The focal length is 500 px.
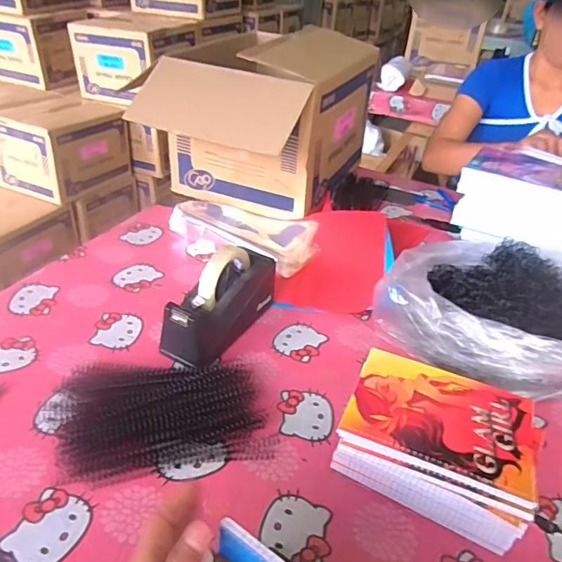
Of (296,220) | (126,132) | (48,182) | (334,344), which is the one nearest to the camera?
(334,344)

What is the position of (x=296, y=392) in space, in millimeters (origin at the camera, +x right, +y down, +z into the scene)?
(21, 153, 689)

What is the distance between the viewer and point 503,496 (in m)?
0.495

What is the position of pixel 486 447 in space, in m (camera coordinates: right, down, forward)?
(0.220, 0.178, 0.535)

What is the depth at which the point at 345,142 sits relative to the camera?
1.188 m

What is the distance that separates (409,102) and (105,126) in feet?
4.422

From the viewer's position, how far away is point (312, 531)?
1.738ft

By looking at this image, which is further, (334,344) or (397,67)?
(397,67)

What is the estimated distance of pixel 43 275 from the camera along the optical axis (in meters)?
0.889

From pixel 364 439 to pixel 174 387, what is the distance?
25.5 cm

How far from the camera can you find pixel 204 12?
2.497 m

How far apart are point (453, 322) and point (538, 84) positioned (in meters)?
0.892

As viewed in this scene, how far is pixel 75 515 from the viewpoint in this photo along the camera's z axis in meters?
0.526

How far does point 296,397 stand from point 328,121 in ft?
2.024

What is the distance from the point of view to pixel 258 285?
775 millimetres

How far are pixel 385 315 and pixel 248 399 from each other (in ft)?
0.773

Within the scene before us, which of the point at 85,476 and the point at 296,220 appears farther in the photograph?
the point at 296,220

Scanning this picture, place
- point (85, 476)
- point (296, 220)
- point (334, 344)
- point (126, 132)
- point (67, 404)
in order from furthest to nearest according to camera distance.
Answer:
point (126, 132), point (296, 220), point (334, 344), point (67, 404), point (85, 476)

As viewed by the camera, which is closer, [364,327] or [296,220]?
[364,327]

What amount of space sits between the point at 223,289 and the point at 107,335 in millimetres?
195

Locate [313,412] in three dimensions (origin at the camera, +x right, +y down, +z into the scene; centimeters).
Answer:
(4.3, 17.4, 66.3)

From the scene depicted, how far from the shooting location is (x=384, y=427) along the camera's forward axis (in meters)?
0.543

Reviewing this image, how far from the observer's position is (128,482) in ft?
1.833
